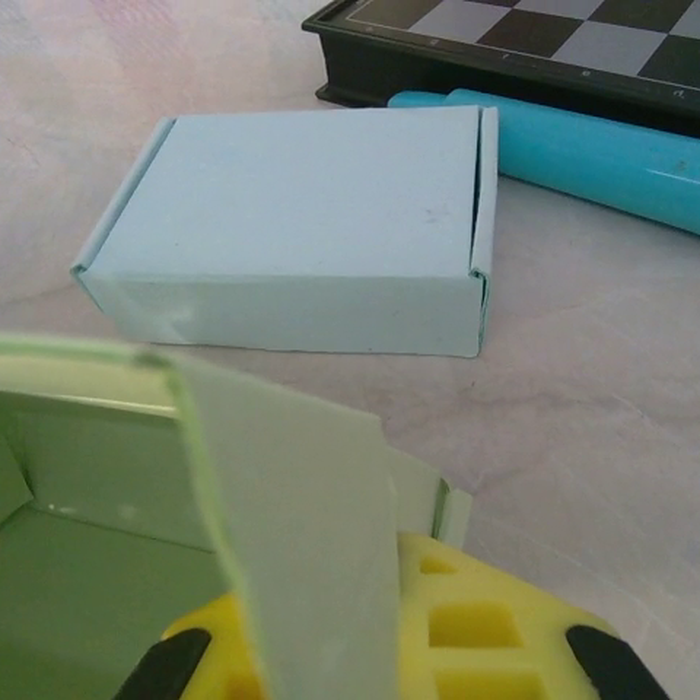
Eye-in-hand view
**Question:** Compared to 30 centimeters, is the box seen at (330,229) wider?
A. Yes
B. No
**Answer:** B

